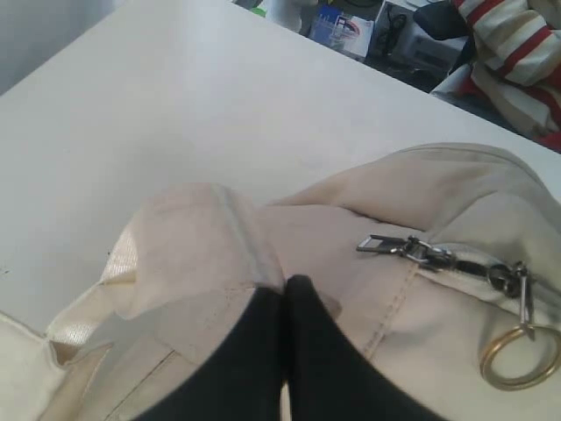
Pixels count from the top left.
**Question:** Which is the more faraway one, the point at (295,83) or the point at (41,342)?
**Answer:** the point at (295,83)

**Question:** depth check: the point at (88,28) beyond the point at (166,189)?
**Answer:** yep

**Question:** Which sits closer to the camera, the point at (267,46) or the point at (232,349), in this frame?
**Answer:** the point at (232,349)

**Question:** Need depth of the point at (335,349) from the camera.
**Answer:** approx. 7.9 centimeters

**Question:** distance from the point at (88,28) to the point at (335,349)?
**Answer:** approx. 61.4 centimeters

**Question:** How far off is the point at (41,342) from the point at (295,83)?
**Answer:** approx. 39.2 centimeters

